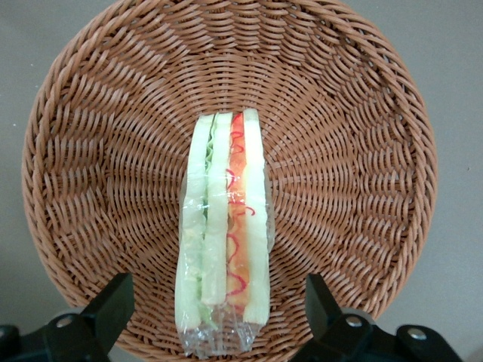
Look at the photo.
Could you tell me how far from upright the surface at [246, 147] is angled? approx. 48 degrees
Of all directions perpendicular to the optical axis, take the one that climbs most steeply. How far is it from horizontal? approx. 7 degrees
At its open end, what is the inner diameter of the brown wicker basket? approx. 10.7 inches
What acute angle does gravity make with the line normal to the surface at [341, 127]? approx. 7 degrees
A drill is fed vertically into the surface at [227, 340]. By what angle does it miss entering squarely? approx. 10 degrees
